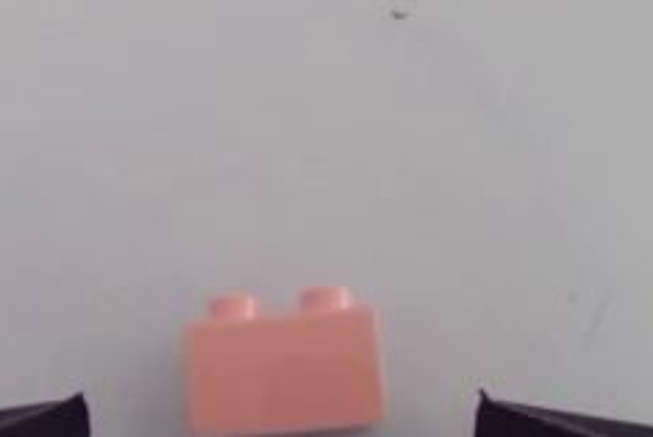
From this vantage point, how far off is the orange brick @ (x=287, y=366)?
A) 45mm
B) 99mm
B
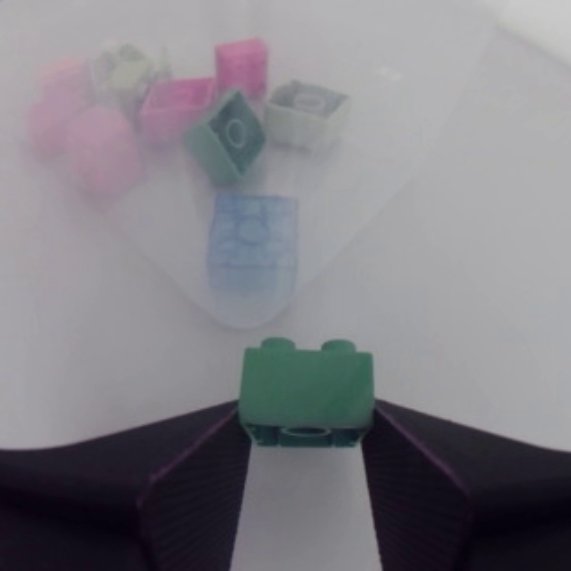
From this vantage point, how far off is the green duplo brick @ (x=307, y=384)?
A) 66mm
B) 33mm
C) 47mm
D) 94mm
D
